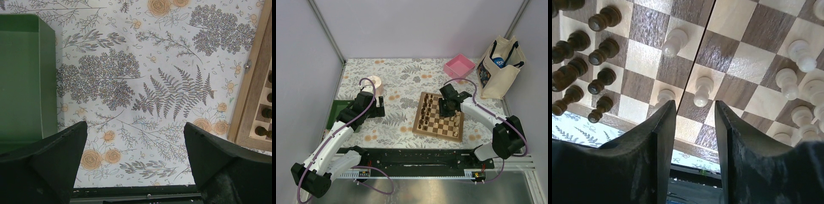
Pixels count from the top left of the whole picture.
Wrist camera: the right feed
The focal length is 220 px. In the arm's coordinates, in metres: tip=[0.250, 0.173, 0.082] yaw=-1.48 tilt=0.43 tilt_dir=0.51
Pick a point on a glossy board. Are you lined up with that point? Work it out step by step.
Glossy board: at (739, 25)
Where the gripper would land: (704, 77)
Offset right in the picture: about 0.026 m
Offset up in the picture: about 0.045 m
Picture right, in the arm's axes = (cos(yaw), sin(yaw)) = (cos(-1.48), sin(-1.48)) = (0.091, -0.996)
Picture up, in the arm's axes = (-sin(yaw), cos(yaw)) = (0.996, 0.091)
Move = offset right * picture right + offset up * picture up = 0.026 * (0.091, -0.996) + 0.045 * (0.996, 0.091) = (0.047, -0.022) m
New position = tip + move = (0.250, 0.173) + (0.047, -0.022) = (0.297, 0.151) m
Length of the move = sqrt(0.047^2 + (-0.022)^2) = 0.052 m
Lined up (within 0.02 m)? 0.052 >= 0.02, so no
